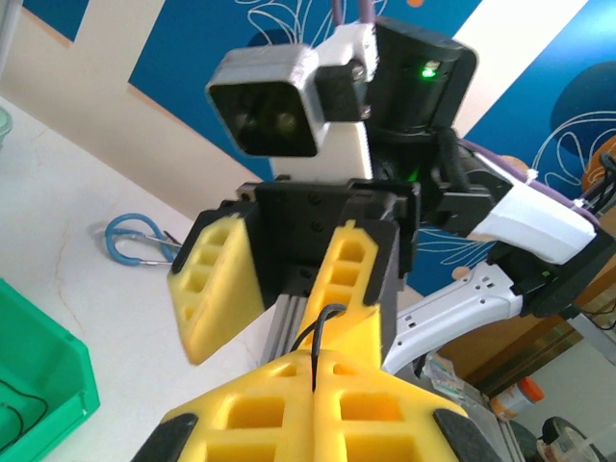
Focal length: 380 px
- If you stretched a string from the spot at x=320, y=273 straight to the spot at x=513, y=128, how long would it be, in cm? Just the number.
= 62.9
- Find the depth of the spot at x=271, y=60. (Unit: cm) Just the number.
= 14.3
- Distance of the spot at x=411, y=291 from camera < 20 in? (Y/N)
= N
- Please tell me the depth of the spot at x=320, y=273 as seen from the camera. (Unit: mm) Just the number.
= 142
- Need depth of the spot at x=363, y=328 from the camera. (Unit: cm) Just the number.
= 12.6
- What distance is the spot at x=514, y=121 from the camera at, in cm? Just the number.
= 63.1
